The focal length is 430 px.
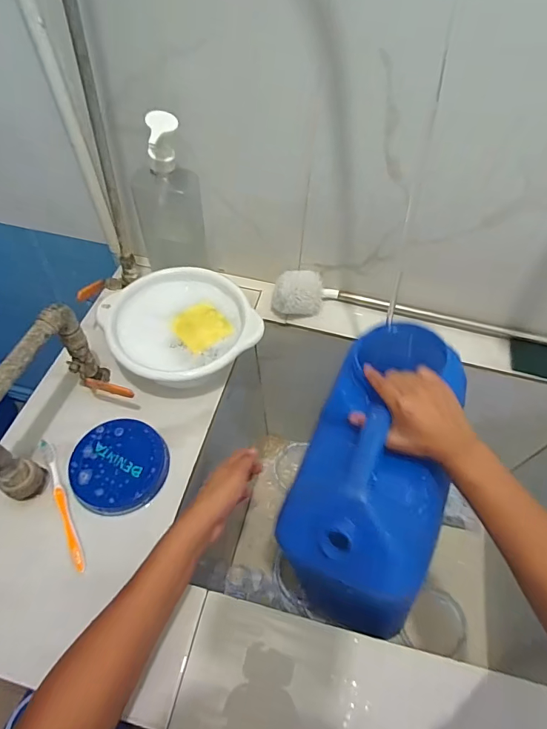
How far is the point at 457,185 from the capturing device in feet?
1.776

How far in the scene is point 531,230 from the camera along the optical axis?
56.4 cm

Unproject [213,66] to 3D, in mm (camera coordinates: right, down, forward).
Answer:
(-76, -376, 536)

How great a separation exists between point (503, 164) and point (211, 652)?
2.146ft

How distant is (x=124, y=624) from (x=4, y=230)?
1.493 metres

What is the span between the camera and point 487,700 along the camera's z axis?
0.431m

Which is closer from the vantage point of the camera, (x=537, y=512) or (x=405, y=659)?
(x=537, y=512)

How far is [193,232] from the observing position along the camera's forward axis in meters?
0.658

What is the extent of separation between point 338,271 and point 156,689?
0.602 meters

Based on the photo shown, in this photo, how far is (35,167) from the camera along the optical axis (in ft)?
4.285

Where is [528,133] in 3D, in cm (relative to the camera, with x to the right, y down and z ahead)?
(28.7, -26.0, 48.0)

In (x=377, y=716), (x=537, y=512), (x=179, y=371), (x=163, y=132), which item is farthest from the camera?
(x=179, y=371)

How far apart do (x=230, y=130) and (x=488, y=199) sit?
13.88 inches

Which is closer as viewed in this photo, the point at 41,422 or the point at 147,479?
the point at 147,479

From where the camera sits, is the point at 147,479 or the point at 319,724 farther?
the point at 147,479

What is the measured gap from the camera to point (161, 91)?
0.559 m

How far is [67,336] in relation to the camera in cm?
53.1

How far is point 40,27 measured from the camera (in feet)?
1.710

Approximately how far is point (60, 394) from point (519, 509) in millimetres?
591

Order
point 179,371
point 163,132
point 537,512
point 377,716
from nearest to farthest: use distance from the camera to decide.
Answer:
point 537,512
point 377,716
point 163,132
point 179,371

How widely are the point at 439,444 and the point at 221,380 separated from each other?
33.0 cm

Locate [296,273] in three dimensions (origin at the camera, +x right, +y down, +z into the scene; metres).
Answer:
(0.037, -0.145, 0.681)

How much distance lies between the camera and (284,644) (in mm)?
480
